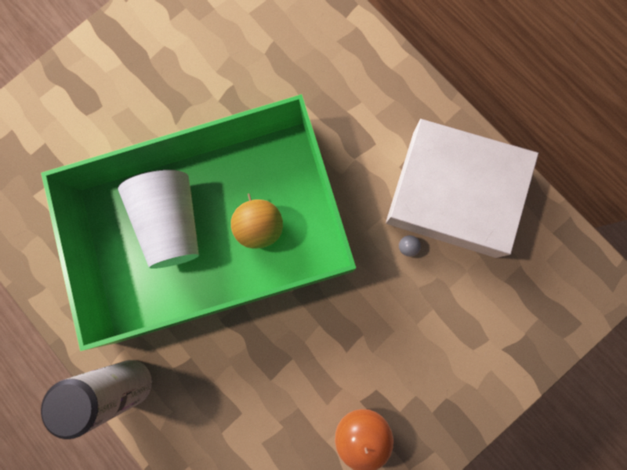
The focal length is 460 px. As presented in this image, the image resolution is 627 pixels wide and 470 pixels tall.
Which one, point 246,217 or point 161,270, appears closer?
point 246,217

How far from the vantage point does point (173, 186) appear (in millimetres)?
505

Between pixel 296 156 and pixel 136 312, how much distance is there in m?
0.272

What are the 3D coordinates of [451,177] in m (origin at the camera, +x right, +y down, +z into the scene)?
(0.154, -0.064, 0.513)

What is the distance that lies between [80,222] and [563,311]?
0.580 meters

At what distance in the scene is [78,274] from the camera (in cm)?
51.1

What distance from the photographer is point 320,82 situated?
0.584 m

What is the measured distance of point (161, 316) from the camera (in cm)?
55.1

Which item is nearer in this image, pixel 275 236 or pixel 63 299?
pixel 275 236

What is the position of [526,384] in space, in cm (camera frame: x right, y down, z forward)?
(24.4, 17.1, 52.6)

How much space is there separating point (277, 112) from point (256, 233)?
14.1 centimetres

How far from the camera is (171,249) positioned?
1.617 feet

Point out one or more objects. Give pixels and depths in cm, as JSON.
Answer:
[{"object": "box", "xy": [462, 189], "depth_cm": 51.1}, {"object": "ball", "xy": [409, 246], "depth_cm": 52.7}, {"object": "can", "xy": [94, 398], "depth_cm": 41.5}, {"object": "cup", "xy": [161, 216], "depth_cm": 49.3}]

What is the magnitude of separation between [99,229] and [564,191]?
2.862 feet

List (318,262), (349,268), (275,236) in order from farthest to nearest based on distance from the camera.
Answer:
(318,262), (275,236), (349,268)

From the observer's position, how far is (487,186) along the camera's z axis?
20.08 inches

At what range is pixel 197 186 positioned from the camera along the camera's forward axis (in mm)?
570

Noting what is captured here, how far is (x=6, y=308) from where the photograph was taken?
145.8 centimetres
